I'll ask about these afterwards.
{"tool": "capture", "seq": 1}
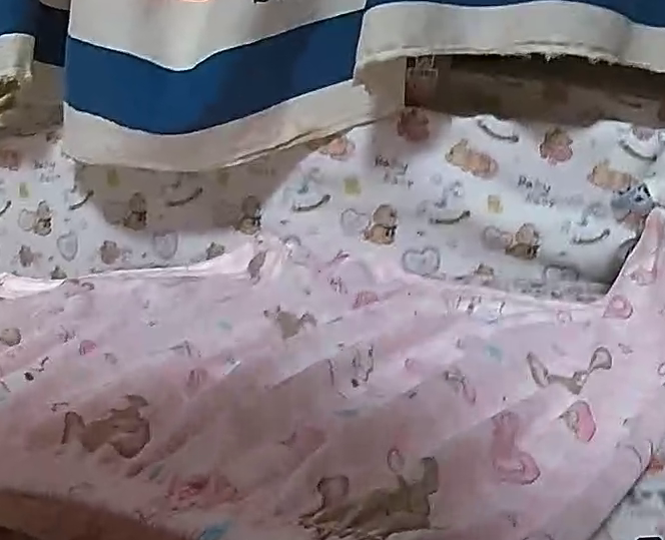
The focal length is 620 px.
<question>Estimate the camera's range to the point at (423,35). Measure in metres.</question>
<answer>0.457 m</answer>
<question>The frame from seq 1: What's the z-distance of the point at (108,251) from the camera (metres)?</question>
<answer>0.629 m</answer>
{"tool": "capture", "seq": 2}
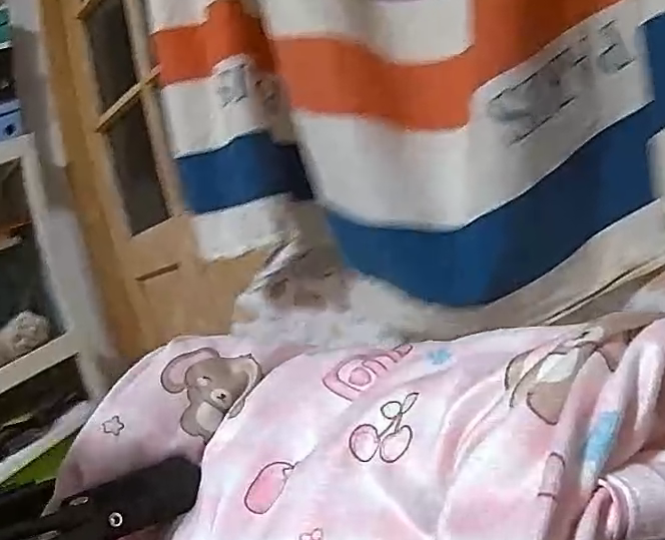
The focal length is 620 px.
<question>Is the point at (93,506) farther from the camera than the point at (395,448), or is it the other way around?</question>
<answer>the point at (93,506)</answer>
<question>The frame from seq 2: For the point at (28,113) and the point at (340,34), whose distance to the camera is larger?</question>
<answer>the point at (28,113)</answer>
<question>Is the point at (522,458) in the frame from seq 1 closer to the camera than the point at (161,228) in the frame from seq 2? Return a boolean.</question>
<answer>true</answer>
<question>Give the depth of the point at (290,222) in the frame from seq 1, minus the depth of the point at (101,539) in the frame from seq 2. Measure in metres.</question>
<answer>0.420 m</answer>
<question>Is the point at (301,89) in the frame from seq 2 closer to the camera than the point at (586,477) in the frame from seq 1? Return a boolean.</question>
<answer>false</answer>
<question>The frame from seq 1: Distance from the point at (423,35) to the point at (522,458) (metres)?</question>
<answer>0.369 m</answer>
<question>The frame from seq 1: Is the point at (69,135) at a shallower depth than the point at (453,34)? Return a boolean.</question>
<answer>false</answer>
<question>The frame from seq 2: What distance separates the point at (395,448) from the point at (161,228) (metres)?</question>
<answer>1.175 m</answer>
